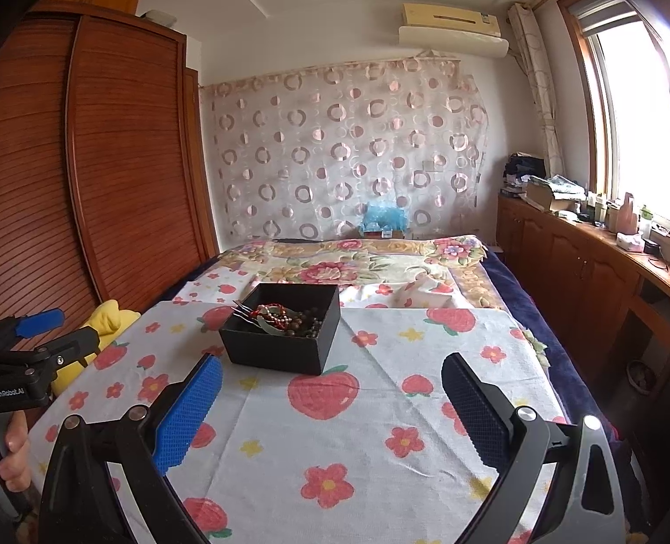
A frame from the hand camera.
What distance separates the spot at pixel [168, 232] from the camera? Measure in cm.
110.9 centimeters from the camera.
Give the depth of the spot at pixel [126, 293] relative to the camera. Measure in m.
I'd say 0.839 meters.
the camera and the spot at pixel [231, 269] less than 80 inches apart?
Yep.
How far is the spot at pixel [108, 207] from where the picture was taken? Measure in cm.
73.5 centimeters from the camera.
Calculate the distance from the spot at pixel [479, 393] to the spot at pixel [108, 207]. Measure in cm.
Straight line: 115.8 centimeters.
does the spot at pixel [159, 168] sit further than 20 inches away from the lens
Yep.
